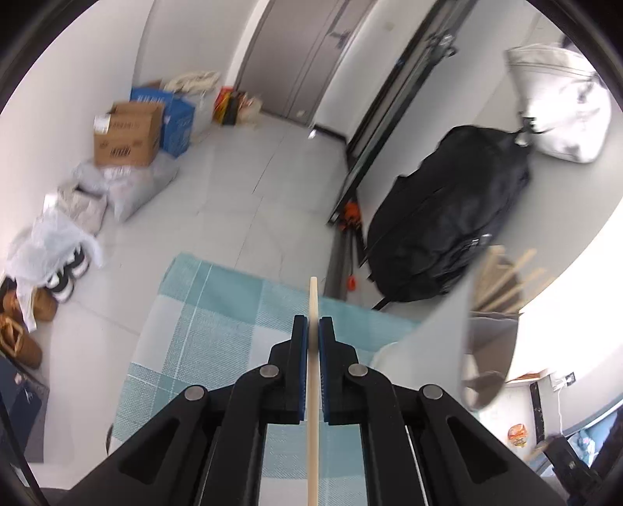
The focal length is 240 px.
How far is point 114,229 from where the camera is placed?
0.635 metres

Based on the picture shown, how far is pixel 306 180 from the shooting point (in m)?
1.340

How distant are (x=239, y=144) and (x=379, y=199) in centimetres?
94.0

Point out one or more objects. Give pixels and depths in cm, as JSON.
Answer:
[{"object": "checked tabletop", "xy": [217, 311], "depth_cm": 21.9}]

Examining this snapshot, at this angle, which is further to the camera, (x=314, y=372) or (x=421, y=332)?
(x=421, y=332)

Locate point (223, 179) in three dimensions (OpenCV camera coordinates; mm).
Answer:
(-414, -411, 1040)

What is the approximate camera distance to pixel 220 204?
93.3 centimetres

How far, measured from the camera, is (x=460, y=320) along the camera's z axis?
139mm

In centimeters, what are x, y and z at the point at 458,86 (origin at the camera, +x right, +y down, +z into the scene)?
(56.2, -67.9, 58.4)

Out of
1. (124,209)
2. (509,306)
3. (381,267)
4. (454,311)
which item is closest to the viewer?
(454,311)

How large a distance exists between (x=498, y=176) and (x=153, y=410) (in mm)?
545

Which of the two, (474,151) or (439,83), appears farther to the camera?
(439,83)

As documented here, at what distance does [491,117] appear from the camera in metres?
0.433

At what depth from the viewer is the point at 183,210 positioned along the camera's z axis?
2.711 ft

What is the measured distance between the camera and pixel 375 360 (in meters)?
0.239

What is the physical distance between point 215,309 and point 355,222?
3.151ft

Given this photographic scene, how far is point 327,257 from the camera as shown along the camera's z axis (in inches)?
38.64

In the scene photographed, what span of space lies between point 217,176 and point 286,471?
3.789ft
